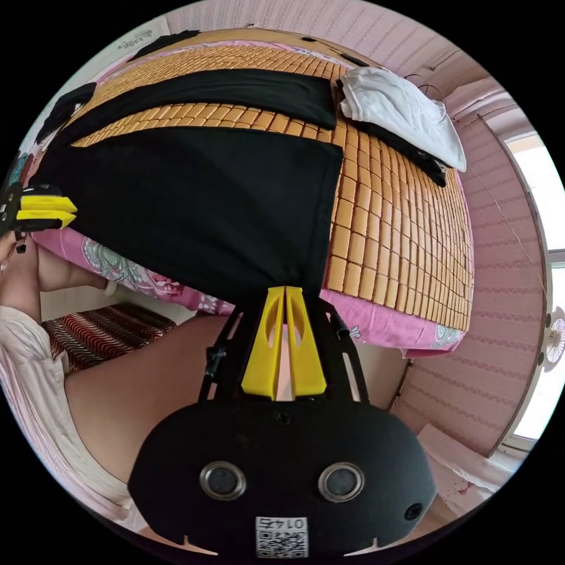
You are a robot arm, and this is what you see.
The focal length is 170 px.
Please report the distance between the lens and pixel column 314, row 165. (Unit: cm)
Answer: Judging by eye, pixel column 314, row 165 is 16 centimetres from the camera.
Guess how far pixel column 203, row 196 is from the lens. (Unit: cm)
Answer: The distance between the lens and pixel column 203, row 196 is 14 centimetres.
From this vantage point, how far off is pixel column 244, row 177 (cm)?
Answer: From the viewpoint of this photo, pixel column 244, row 177 is 15 centimetres away.
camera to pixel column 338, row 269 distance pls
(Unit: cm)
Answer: The camera is separated from pixel column 338, row 269 by 17 centimetres.
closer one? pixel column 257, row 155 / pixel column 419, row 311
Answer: In this photo, of pixel column 257, row 155 and pixel column 419, row 311, the one closer to the camera is pixel column 257, row 155.
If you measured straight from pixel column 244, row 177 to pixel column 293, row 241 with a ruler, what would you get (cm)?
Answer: The 3D distance between pixel column 244, row 177 and pixel column 293, row 241 comes to 8 centimetres.
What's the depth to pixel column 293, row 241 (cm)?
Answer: The z-distance from the camera to pixel column 293, row 241 is 15 centimetres.
